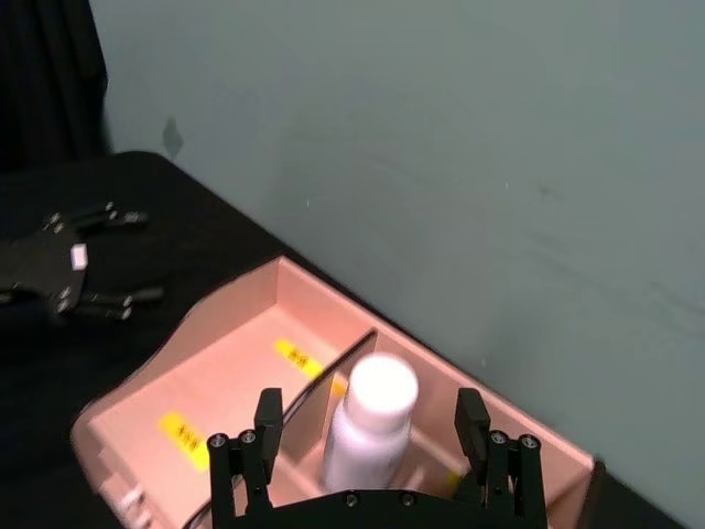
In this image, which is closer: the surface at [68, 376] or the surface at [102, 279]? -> The surface at [68, 376].
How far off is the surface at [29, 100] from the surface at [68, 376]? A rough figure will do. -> About 66 centimetres.
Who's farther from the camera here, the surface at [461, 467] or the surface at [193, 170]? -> The surface at [193, 170].
